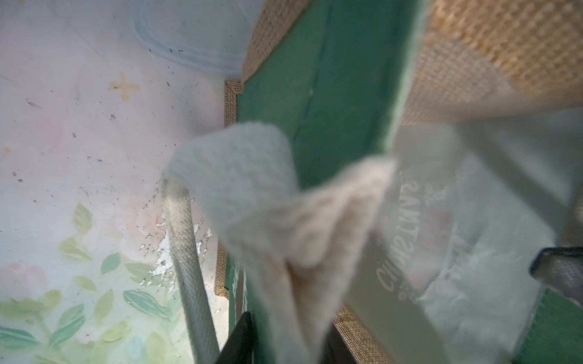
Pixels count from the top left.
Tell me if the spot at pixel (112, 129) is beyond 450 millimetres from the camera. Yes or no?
No.
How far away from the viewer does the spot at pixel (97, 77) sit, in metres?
0.194 metres.
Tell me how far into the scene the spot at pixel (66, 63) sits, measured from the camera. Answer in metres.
0.185 metres.
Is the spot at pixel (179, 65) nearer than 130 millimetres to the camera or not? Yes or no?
No.
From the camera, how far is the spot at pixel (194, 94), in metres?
0.224 metres.
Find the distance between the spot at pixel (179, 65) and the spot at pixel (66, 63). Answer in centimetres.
9.2 centimetres.
